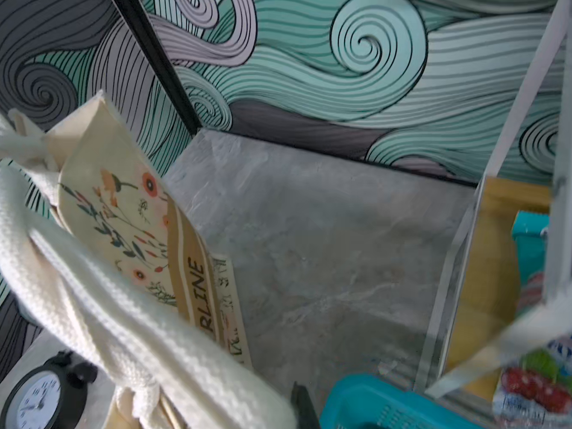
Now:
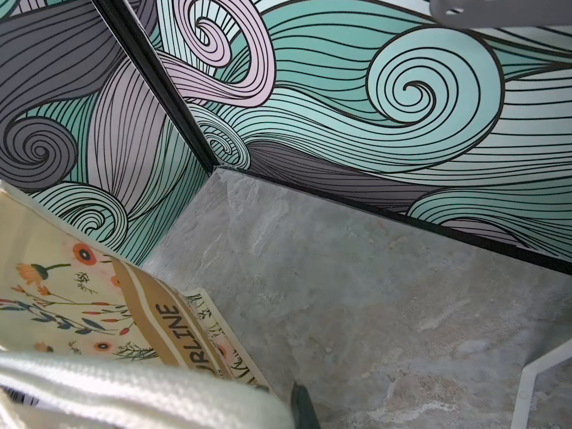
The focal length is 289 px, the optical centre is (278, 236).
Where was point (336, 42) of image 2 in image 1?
[306, 3]
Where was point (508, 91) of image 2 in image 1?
[430, 41]
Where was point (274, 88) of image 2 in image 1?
[255, 47]
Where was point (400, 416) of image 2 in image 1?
[359, 295]
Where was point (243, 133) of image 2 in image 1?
[226, 93]
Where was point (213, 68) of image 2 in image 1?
[201, 29]
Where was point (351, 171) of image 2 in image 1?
[319, 122]
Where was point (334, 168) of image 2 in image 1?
[305, 121]
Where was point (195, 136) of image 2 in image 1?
[181, 98]
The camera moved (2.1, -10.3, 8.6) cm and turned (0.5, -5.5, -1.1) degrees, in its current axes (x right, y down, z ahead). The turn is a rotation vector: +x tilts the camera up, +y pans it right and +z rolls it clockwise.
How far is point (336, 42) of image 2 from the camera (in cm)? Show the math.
Match in image 1: (306, 3)
Lens distortion: small, but non-square pixels can throw off triangulation
Depth: about 32.5 cm
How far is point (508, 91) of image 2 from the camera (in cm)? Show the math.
Match in image 1: (430, 41)
Lens distortion: small, but non-square pixels can throw off triangulation
Depth: about 27.5 cm
